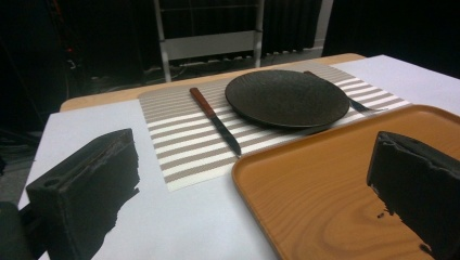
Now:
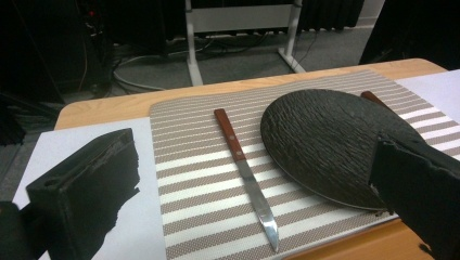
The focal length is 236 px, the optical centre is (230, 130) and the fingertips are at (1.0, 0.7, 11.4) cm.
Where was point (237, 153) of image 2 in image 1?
[208, 111]
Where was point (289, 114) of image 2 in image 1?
[246, 86]
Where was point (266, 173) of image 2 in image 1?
[232, 122]
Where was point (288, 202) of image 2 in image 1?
[249, 134]
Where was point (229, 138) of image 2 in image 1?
[202, 103]
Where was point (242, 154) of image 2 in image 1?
[212, 111]
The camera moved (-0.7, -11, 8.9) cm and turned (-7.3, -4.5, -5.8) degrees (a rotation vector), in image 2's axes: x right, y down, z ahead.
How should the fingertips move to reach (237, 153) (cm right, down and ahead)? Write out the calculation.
Match in image 1: (208, 111)
Lens distortion: small
With the camera's turn undone = (208, 111) rotated by (7.3, 4.5, 5.8) degrees = (230, 79)
Shift in y = 79 - 153 = -74 px
Pixels from centre = 79 - 130 = -51 px
Depth = (focal length * move down - pixels from centre * move ahead) / shift = (236 * (-11) - (-51) * 8.9) / (-74) = (-2596 - (-453.9)) / (-74) = -2142.1 / (-74) = 28.9 cm
Right of the camera = (x - centre x) * depth / focal length = (237 - 230) * 28.9 / 236 = 0.9 cm
Down from the camera = (y - centre y) * depth / focal length = (153 - 130) * 28.9 / 236 = 2.8 cm
From the fingertips = (right, down, depth) - fingertips = (0.9, 2.8, 28.9) - (1.0, 0.7, 11.4) = (-0.1, 2.1, 17.5) cm
Between the fingers? no
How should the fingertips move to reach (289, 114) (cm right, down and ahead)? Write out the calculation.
Match in image 1: (246, 86)
Lens distortion: small
With the camera's turn undone = (246, 86) rotated by (7.3, 4.5, 5.8) degrees = (272, 56)
Shift in y = 56 - 114 = -58 px
Pixels from centre = 56 - 130 = -74 px
Depth = (focal length * move down - pixels from centre * move ahead) / shift = (236 * (-11) - (-74) * 8.9) / (-58) = (-2596 - (-658.6)) / (-58) = -1937.4 / (-58) = 33.4 cm
Right of the camera = (x - centre x) * depth / focal length = (289 - 230) * 33.4 / 236 = 8.3 cm
Down from the camera = (y - centre y) * depth / focal length = (114 - 130) * 33.4 / 236 = -2.3 cm
From the fingertips = (right, down, depth) - fingertips = (8.3, -2.3, 33.4) - (1.0, 0.7, 11.4) = (7.3, -3.0, 22.0) cm
Between the fingers? no
